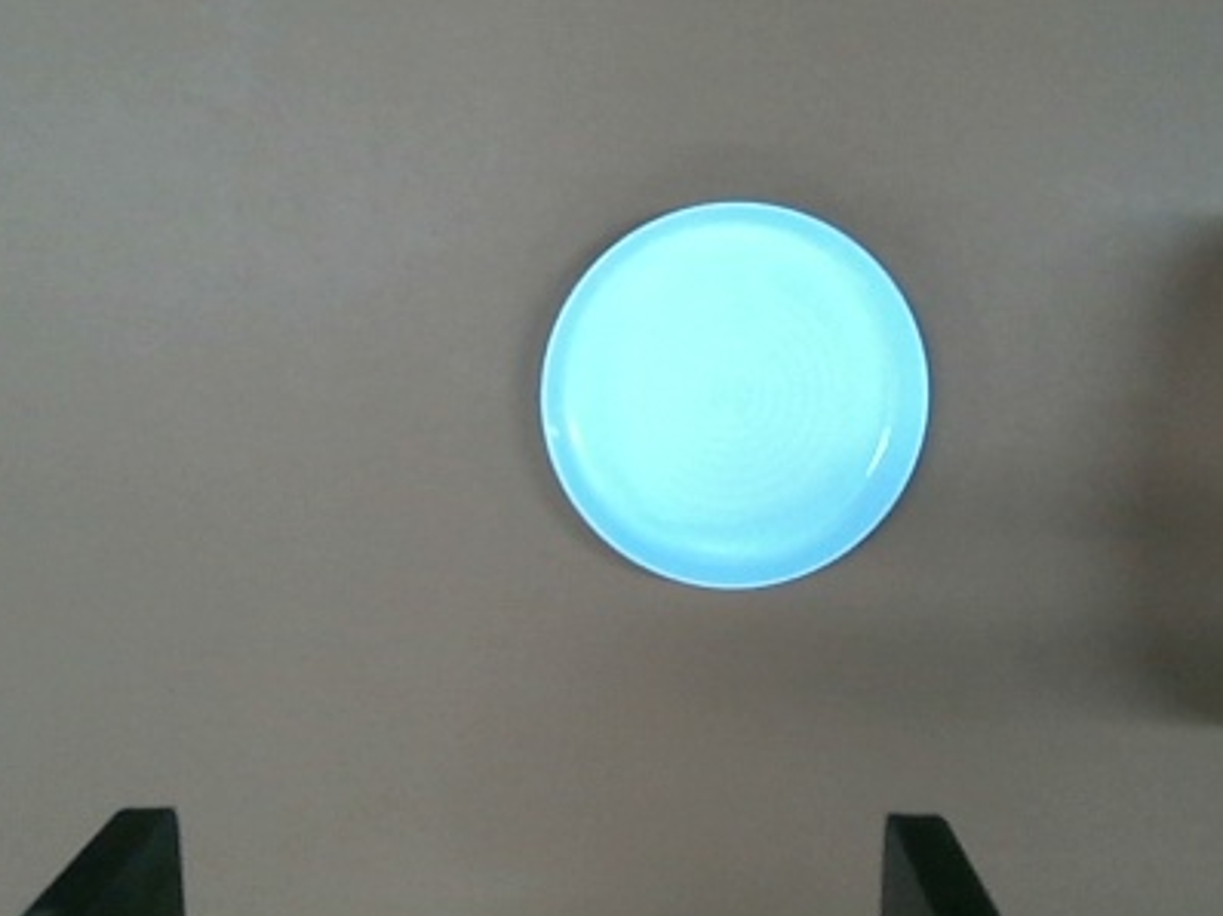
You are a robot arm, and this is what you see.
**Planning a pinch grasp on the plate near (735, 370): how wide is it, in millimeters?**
About 186 millimeters, judging by the image.

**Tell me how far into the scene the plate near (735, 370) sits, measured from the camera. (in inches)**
Depth: 23.0 inches.

